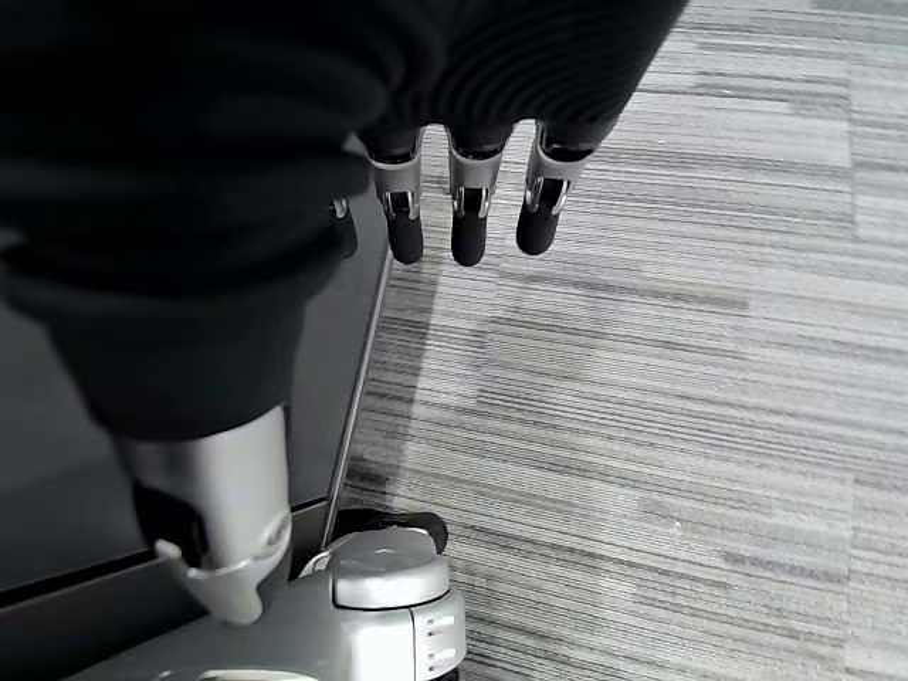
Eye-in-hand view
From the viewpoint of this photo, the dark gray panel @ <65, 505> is 15.6 centimetres away.
